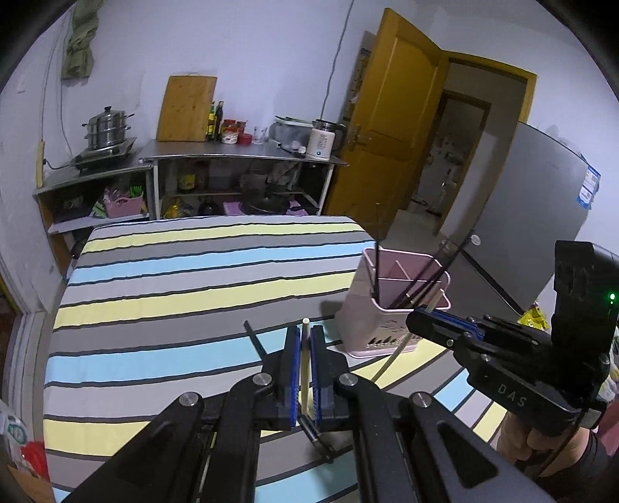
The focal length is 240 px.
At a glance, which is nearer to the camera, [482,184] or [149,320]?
[149,320]

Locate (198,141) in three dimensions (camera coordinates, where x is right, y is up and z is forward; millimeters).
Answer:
(-663, 791, 1191)

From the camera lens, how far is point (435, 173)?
126.03 inches

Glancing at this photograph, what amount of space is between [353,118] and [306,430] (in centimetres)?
159.1

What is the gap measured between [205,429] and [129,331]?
323 millimetres

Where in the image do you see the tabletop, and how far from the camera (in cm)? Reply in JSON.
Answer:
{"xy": [162, 293], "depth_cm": 34.9}

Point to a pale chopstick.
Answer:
(305, 371)

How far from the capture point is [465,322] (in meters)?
0.149

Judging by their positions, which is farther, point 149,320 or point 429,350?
point 429,350

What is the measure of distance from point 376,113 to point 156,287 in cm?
160.8

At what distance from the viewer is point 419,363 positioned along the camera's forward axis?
358mm

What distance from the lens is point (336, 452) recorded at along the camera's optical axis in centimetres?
22.5

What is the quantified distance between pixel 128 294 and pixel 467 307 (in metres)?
1.362

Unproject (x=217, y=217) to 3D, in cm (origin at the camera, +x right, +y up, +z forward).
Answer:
(-23.0, 13.5, 57.1)

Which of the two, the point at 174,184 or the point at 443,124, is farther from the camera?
the point at 443,124

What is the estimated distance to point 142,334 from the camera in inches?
11.04

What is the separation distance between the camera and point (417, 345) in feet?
1.273

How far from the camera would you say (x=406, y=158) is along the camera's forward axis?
1.685 meters

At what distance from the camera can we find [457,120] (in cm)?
240.1
